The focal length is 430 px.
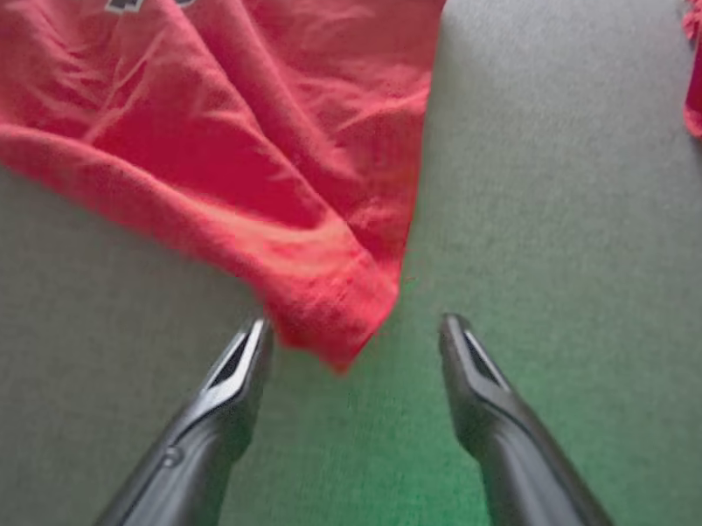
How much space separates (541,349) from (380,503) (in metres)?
0.07

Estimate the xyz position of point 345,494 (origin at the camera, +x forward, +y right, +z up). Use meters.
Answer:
(0.124, -0.001, -0.066)

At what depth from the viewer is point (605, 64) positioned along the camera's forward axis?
209 millimetres

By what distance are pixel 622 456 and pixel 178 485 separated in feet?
0.40

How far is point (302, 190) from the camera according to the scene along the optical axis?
14.5 cm

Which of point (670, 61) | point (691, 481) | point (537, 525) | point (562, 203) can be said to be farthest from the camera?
point (670, 61)

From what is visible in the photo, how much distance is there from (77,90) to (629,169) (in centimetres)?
22.1

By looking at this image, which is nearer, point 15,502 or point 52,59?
point 15,502

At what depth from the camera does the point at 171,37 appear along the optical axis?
6.32 inches

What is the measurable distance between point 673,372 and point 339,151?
0.429 ft

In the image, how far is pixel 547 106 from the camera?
0.19 m

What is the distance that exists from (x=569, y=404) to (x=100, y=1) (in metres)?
0.24

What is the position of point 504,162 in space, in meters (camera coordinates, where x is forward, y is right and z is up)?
(0.175, 0.062, 0.040)

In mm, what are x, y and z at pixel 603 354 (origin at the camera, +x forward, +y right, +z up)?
(139, 80, -29)

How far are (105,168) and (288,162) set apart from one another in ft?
0.20

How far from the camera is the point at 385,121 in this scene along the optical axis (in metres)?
0.16

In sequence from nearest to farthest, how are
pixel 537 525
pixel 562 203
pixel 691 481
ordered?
pixel 537 525
pixel 691 481
pixel 562 203

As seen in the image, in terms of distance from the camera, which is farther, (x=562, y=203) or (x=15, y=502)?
(x=562, y=203)

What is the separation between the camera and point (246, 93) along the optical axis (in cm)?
16.5

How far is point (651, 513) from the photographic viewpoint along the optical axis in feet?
0.39

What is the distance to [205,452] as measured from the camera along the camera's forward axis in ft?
0.25

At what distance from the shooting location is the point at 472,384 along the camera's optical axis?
0.09m

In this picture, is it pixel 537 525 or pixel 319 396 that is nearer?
pixel 537 525
